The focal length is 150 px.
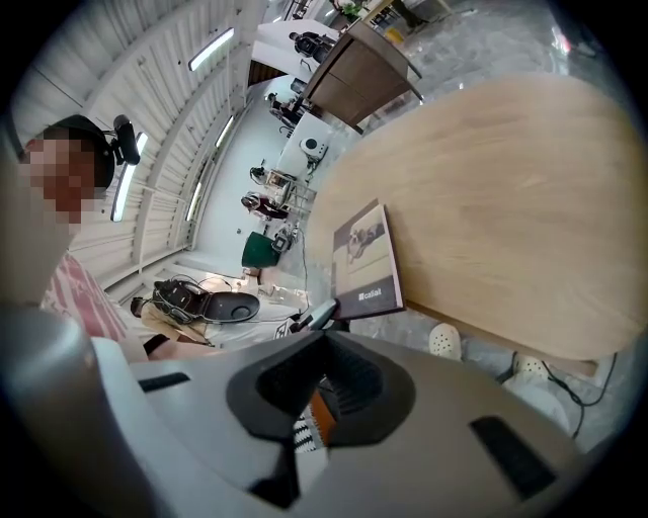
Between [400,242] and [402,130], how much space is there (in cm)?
31.5

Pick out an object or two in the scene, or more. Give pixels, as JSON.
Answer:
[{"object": "book", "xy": [363, 258]}]

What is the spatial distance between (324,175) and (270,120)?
437.3cm

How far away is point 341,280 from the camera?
1.112ft

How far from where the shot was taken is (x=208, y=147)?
298.7cm

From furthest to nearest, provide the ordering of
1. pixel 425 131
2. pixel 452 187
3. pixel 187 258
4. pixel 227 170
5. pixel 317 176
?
1. pixel 227 170
2. pixel 187 258
3. pixel 317 176
4. pixel 425 131
5. pixel 452 187

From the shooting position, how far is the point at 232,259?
4297 millimetres

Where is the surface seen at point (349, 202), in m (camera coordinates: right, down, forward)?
(0.070, -0.173, 0.458)

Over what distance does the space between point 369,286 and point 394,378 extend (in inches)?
8.96

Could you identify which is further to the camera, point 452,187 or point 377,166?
point 377,166

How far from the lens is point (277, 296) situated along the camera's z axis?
2265mm

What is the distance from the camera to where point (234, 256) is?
4304 millimetres

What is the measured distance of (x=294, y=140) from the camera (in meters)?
2.037

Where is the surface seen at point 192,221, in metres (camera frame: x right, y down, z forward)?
(-4.086, -1.141, 3.726)

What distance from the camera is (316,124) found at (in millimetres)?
2063

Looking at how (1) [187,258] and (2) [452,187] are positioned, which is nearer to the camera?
(2) [452,187]

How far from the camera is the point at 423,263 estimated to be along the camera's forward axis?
0.764 ft

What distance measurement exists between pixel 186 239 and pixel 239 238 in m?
1.693
